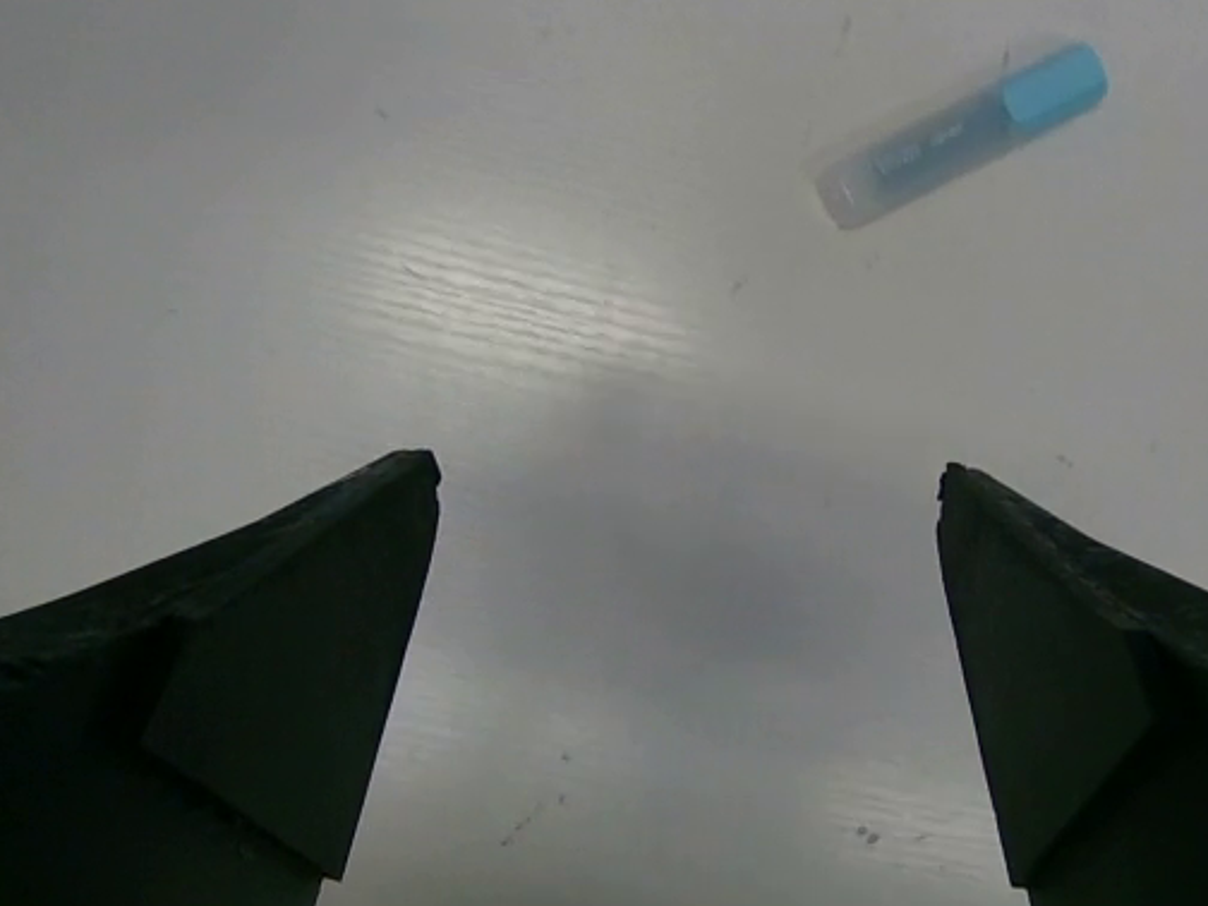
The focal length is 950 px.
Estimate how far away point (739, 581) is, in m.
0.346
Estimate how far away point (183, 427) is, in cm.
32.3
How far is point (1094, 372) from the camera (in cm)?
36.3
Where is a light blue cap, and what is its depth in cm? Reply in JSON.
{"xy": [1062, 85], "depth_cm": 34.5}
